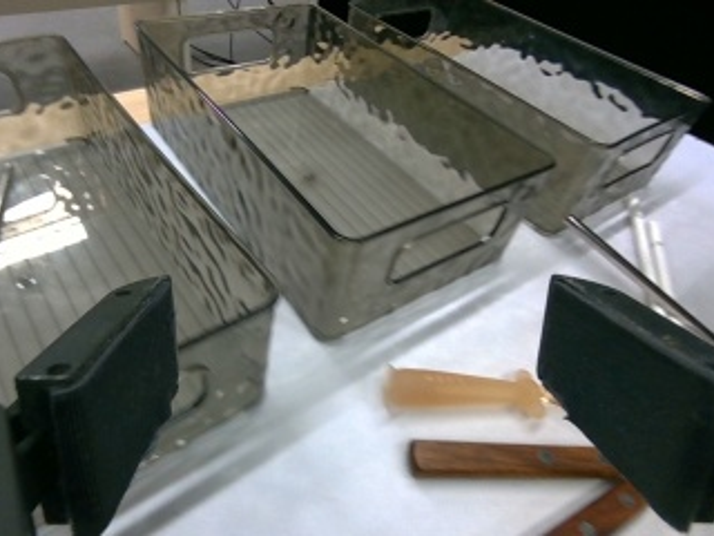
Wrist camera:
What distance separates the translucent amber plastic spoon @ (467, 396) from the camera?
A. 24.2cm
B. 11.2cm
A
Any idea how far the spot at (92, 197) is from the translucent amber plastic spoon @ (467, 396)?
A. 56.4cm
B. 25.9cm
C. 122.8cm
B
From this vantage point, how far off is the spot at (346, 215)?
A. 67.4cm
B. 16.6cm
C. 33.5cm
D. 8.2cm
C
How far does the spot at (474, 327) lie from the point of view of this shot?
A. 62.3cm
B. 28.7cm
B
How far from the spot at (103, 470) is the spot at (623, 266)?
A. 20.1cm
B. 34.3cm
B
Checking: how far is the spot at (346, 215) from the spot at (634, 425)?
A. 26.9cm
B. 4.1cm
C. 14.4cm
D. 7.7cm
A
